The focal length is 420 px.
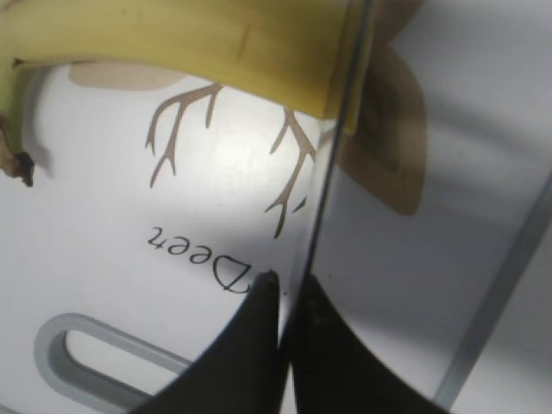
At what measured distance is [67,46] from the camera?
0.443 feet

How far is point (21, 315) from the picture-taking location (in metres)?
0.19

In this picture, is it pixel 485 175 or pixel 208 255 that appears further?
pixel 208 255

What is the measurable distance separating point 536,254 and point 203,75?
0.14 m

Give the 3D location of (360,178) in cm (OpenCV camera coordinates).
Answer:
(3.1, -0.5, 15.9)

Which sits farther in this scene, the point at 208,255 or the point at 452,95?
the point at 208,255

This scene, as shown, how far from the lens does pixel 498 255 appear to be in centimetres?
15.9

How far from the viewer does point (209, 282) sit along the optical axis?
0.18m

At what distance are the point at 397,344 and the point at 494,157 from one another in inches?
3.19

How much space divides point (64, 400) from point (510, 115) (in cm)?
22.3

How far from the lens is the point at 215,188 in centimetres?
16.8

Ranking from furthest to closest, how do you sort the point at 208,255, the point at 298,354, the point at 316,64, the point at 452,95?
the point at 208,255 → the point at 452,95 → the point at 316,64 → the point at 298,354

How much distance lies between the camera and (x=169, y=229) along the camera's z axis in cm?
17.4

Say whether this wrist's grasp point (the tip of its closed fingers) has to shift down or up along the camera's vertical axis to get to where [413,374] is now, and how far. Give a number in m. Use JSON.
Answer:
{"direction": "down", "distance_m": 0.041}

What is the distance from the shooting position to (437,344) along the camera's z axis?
16.8cm

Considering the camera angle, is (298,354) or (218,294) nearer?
(298,354)

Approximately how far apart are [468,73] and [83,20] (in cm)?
12.7

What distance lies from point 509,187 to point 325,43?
0.282 feet

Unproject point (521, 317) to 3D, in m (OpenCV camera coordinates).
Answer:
(0.095, 0.049, 0.167)

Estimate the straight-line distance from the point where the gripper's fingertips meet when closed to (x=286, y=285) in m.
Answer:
0.05

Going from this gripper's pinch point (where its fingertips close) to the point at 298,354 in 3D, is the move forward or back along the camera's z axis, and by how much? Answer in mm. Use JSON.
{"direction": "back", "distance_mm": 25}

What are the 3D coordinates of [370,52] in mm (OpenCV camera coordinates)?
(32, -49, 149)

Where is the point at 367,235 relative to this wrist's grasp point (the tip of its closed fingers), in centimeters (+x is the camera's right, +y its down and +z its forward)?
(3.3, -1.6, 4.4)

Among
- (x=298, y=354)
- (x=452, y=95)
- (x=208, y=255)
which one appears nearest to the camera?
(x=298, y=354)

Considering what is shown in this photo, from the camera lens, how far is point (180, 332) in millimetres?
183

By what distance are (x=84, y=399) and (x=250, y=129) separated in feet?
0.48

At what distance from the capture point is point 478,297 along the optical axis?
0.16 metres
